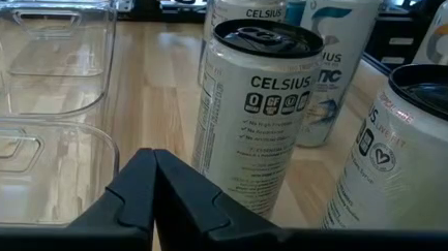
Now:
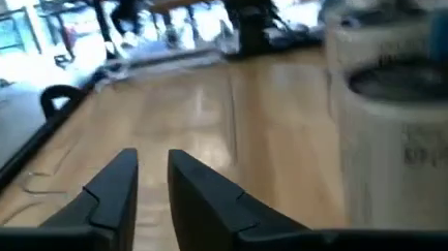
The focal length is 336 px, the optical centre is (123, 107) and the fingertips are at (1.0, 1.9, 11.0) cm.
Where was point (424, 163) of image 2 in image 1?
[259, 109]
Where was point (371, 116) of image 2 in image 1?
[227, 61]
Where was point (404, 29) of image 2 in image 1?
[267, 0]
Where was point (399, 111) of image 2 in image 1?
[249, 60]
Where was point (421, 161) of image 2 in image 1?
[258, 107]
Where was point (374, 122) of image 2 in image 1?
[227, 67]
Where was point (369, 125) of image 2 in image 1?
[224, 70]
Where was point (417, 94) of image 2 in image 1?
[266, 46]
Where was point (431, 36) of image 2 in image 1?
[285, 19]
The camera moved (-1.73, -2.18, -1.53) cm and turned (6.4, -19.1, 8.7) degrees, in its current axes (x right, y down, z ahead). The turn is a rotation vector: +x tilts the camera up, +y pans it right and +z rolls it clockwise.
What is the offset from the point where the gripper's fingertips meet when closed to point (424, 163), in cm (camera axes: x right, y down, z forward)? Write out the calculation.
Same point in image 1: (259, 109)
Lens distortion: small
With the camera's turn undone = (259, 109) rotated by (-6.4, 19.1, -8.7) degrees = (419, 116)
Parallax in y = 116 − 163 = -47 px
Pixels from centre = 116 − 107 = 9 px
Depth = (focal length × move down − pixels from centre × move ahead) / parallax = (336 × (-2.18) − 9 × (-1.53)) / (-47) = (-732.48 − (-13.77)) / (-47) = -718.71 / (-47) = 15.3 cm
Right of the camera ≈ 13.9 cm
Down from the camera ≈ 2.6 cm
Offset = (right, down, depth) − fingertips = (13.9, 2.6, 15.3) − (1.0, 1.9, 11.0) = (12.9, 0.7, 4.3) cm
Would the fingertips close on that exact spot? no
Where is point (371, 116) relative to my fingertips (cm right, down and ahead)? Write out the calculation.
Same point in image 1: (227, 61)
Lens distortion: small
With the camera's turn undone = (227, 61) rotated by (-6.4, 19.1, -8.7) degrees = (360, 67)
Parallax in y = 67 − 116 = -49 px
Pixels from centre = 67 − 107 = -40 px
Depth = (focal length × move down − pixels from centre × move ahead) / parallax = (336 × (-2.18) − (-40) × (-1.53)) / (-49) = (-732.48 − 61.2) / (-49) = -793.68 / (-49) = 16.2 cm
Right of the camera = (x − centre x) × depth / focal length = (371 − 123) × 16.2 / 336 = 12.0 cm
Down from the camera = (y − centre y) × depth / focal length = (116 − 107) × 16.2 / 336 = 0.4 cm
Offset = (right, down, depth) − fingertips = (12.0, 0.4, 16.2) − (1.0, 1.9, 11.0) = (11.0, -1.5, 5.2) cm
Would the fingertips close on that exact spot? no
